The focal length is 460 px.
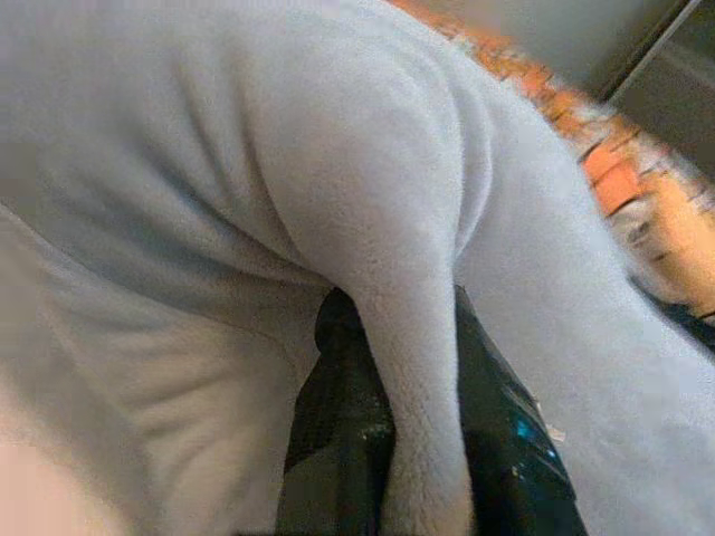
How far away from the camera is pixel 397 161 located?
6.9cm

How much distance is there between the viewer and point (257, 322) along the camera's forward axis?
11.2cm

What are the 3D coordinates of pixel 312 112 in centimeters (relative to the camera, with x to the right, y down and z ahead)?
(-0.8, -2.6, 7.7)

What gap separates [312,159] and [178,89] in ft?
0.116

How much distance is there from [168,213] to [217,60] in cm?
3.2

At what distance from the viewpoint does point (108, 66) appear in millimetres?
92

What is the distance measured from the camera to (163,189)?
0.092 meters

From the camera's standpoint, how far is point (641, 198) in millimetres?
648

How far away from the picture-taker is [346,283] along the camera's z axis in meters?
0.067

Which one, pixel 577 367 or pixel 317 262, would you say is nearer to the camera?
pixel 317 262

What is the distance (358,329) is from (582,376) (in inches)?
2.58

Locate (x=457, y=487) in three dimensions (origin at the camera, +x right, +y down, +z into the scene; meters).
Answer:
(0.012, 0.027, 0.056)

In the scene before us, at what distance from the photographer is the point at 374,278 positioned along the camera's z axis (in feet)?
0.209

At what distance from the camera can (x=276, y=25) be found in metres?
0.089

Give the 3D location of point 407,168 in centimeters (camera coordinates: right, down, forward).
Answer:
(0.7, -1.5, 6.9)

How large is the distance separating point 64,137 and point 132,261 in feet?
0.097

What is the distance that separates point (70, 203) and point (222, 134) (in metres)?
0.043

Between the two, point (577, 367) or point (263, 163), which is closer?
point (263, 163)

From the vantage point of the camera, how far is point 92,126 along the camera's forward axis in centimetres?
9.3

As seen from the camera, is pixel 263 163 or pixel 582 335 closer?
pixel 263 163
